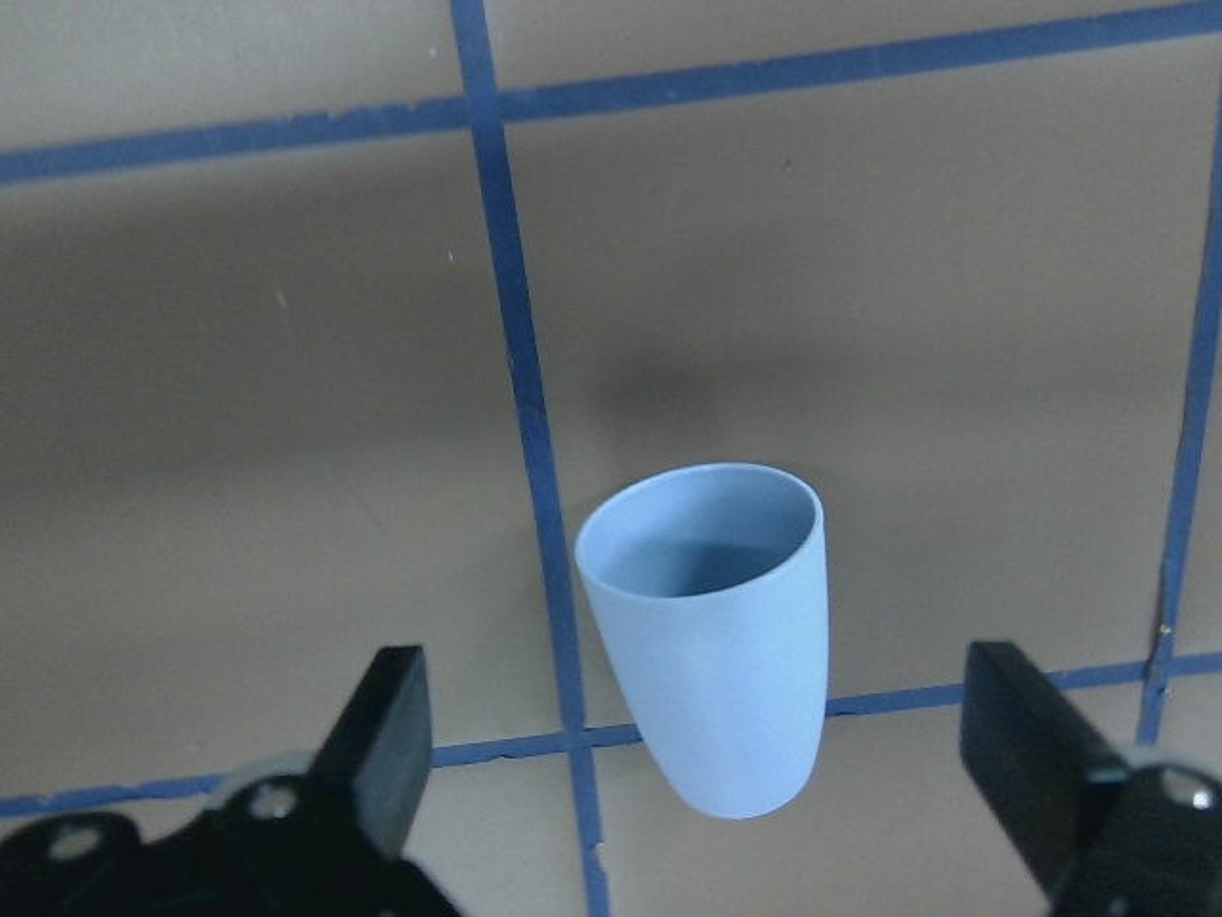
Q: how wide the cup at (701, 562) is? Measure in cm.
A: 7.0cm
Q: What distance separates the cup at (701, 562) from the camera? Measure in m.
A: 0.324m
